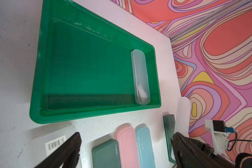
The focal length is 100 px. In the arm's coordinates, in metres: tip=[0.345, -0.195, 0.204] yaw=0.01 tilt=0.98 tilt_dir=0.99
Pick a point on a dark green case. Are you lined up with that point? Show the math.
Dark green case: at (169, 128)
Going straight down, the gripper lands at: (77, 124)
Gap right in the picture ≈ 0.405 m
Gap up in the picture ≈ -0.040 m
Picture right, in the arm's axes = (cos(yaw), sin(yaw)) = (cos(0.01), sin(0.01)) = (1.000, 0.010)
Picture up, in the arm's axes = (-sin(yaw), cos(yaw)) = (-0.010, 1.000)
Move = gap right · picture right + gap up · picture up = 0.405 · (1.000, 0.010) + (-0.040) · (-0.010, 1.000) = (0.405, -0.036) m
Goal = tip + move = (0.345, -0.195) + (0.405, -0.036) = (0.750, -0.231) m
Distance to move = √(0.405² + (-0.036)²) = 0.407 m
Lined up (within 0.02 m)? 0.407 ≥ 0.02, so no
